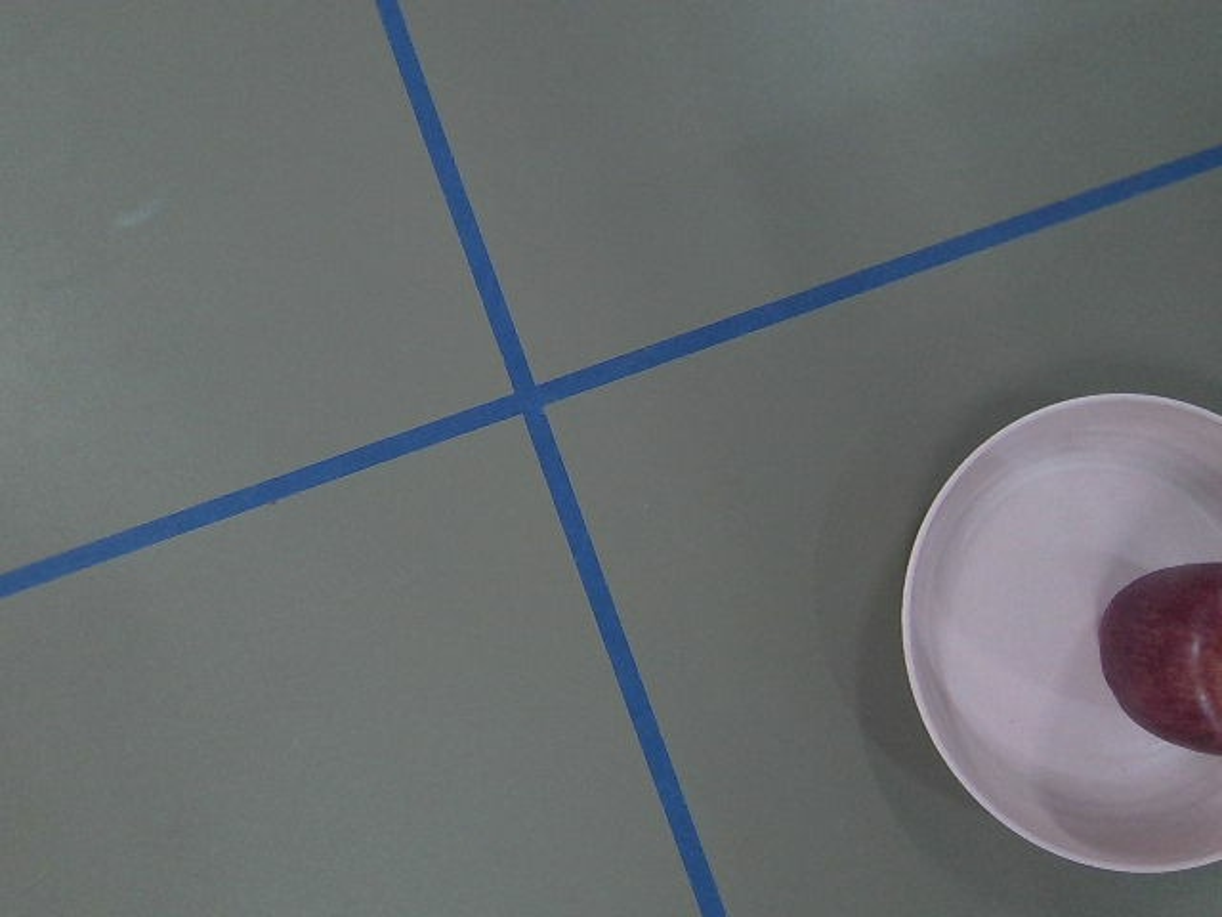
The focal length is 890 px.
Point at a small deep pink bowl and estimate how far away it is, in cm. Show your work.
Location: (1096, 491)
Edge pixels: (1061, 404), (1061, 854)
Span in the image = 854 - 404 = 450 px
Physical span: about 18.8 cm
Distance = focal length * physical span / span in the image = 890 * 18.8 / 450 = 37.2 cm
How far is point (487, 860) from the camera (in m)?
0.385
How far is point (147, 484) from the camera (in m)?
0.399
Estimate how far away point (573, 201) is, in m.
0.416
